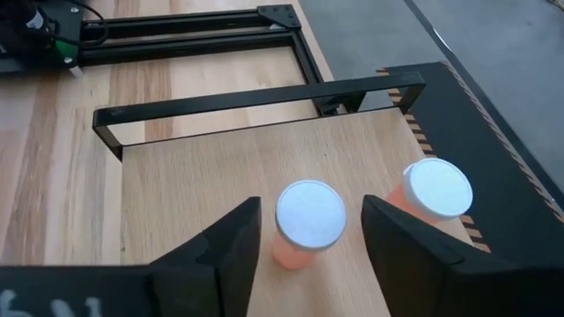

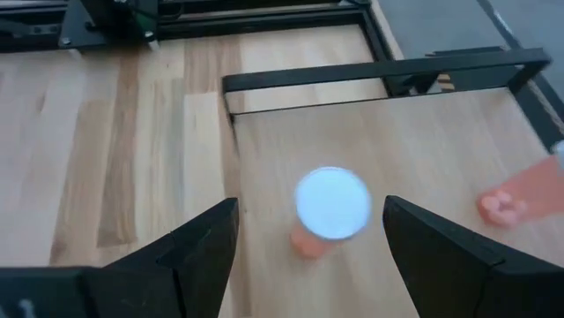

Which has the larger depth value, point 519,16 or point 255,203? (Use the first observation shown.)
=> point 519,16
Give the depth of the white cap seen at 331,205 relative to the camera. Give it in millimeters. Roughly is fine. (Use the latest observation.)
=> 98 millimetres
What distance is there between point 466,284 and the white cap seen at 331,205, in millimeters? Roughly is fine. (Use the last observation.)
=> 44 millimetres
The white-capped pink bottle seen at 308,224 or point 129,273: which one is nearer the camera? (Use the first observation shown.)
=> point 129,273
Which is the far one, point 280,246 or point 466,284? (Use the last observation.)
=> point 280,246
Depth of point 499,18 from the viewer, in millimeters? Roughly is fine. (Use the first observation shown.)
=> 2281 millimetres
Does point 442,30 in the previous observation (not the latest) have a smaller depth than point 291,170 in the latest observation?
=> no
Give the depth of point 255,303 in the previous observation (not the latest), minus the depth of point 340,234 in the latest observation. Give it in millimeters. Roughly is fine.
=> 47 millimetres
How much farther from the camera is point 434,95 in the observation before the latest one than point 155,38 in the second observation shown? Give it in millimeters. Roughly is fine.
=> 1300 millimetres
